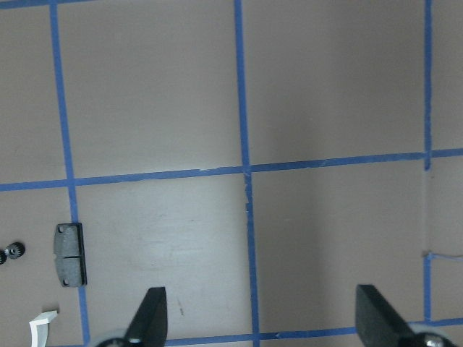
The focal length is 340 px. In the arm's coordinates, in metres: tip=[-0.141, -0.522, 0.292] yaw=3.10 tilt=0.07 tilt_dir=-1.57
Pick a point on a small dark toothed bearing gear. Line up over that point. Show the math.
Small dark toothed bearing gear: pixel (15, 251)
Where the gripper would land: (245, 208)
Error right in the image ≈ -0.314 m
Error up in the image ≈ -0.051 m
Image right, in the arm's axes = (cos(yaw), sin(yaw)) = (cos(3.10), sin(3.10)) = (-0.999, 0.042)
Image up, in the arm's axes = (-sin(yaw), cos(yaw)) = (-0.042, -0.999)
Move = error right · image right + error up · image up = -0.314 · (-0.999, 0.042) + (-0.051) · (-0.042, -0.999) = (0.316, 0.038) m
New position = tip + move = (-0.141, -0.522) + (0.316, 0.038) = (0.175, -0.484) m
Distance to move = √(0.316² + 0.038²) = 0.318 m
Lined up to begin with (within 0.02 m)? 0.318 ≥ 0.02, so no
